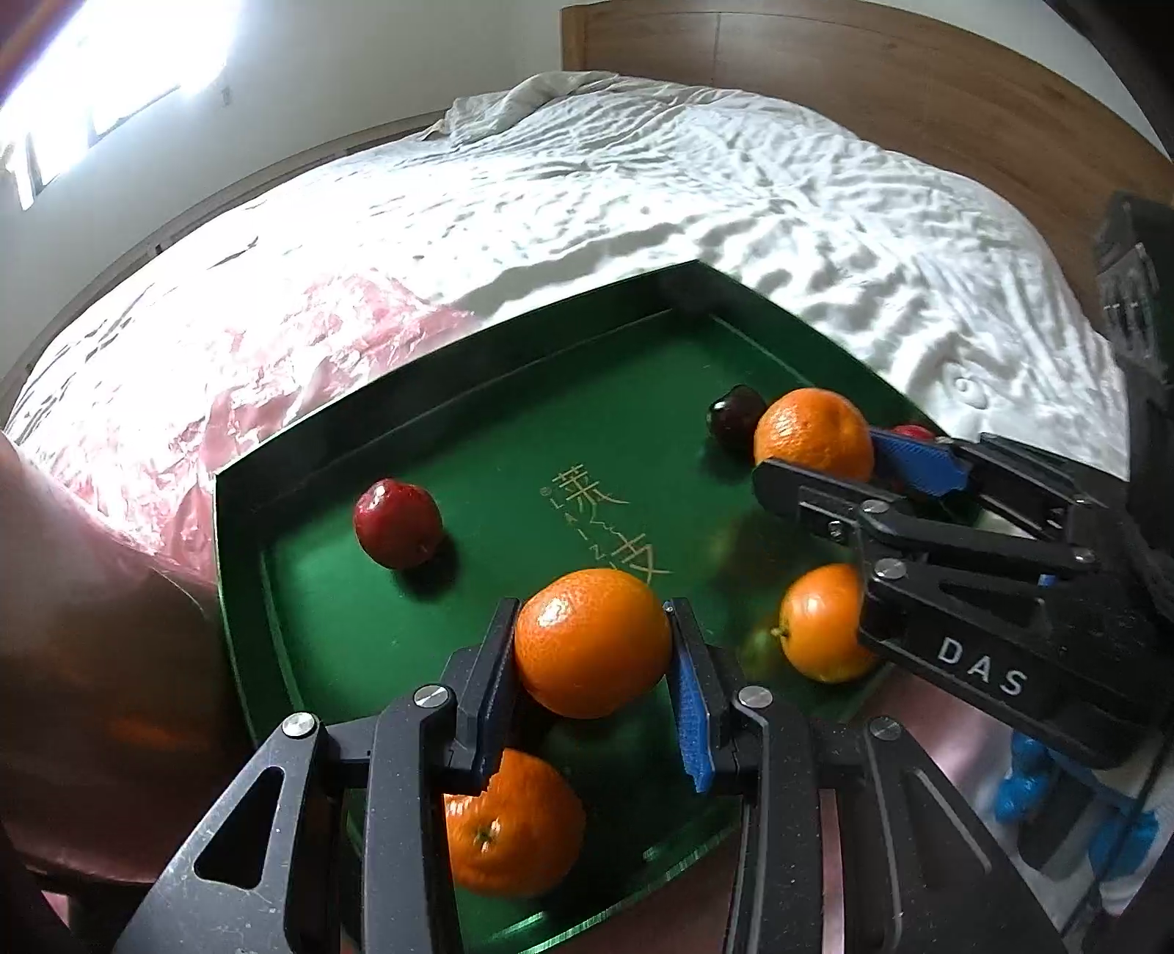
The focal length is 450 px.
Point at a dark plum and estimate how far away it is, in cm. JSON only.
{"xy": [734, 414], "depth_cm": 18.7}
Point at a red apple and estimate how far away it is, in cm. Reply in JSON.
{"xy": [398, 523], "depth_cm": 15.0}
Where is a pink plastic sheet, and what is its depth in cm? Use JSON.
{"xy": [219, 382], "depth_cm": 21.8}
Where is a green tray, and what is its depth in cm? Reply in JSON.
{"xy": [513, 382], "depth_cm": 22.9}
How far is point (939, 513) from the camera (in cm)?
15.3
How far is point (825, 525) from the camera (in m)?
0.117
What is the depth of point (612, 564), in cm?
16.7
